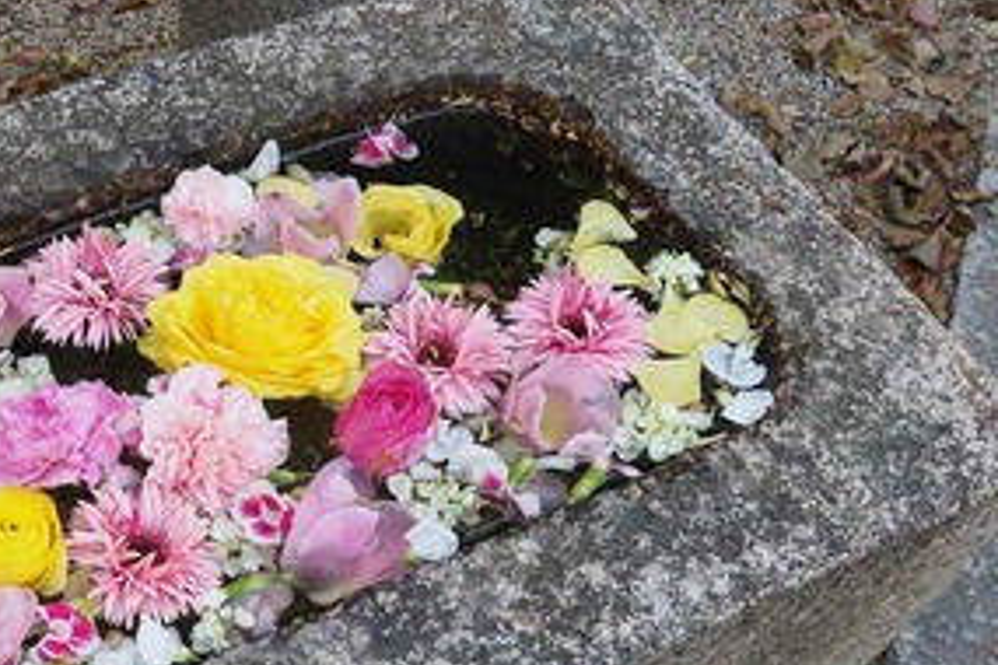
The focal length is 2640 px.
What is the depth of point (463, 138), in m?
1.17
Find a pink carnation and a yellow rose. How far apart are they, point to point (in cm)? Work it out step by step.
Pink carnation: pixel (54, 435), depth ≈ 102.3 cm
Yellow rose: pixel (264, 327), depth ≈ 103.7 cm
Gap across the image ≈ 9.3 cm
Depth gap = 103.7 - 102.3 = 1.4 cm
Straight-line distance = √(gap across the image² + depth gap²) = √(9.3² + 1.4²) = 9.4 cm
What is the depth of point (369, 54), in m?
1.17
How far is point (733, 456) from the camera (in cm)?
104.1
